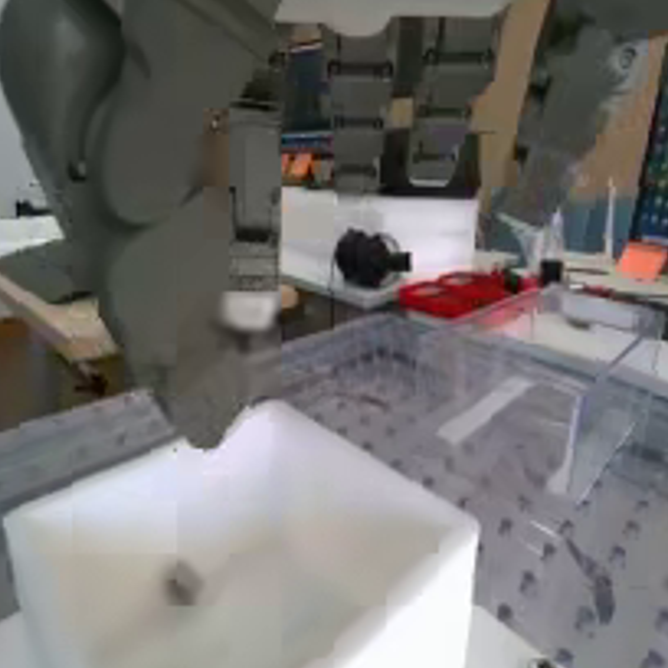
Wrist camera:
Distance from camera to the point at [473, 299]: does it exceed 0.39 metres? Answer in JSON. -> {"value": true}
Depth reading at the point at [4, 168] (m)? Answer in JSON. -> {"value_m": 2.509}
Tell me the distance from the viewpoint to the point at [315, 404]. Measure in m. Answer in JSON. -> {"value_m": 0.350}
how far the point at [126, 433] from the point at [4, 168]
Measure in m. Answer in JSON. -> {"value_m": 2.868}
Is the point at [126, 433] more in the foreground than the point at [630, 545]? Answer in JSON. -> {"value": false}
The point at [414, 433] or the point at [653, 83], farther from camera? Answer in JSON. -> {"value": "point at [653, 83]"}
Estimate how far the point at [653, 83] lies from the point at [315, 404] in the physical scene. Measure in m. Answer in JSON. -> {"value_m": 2.749}
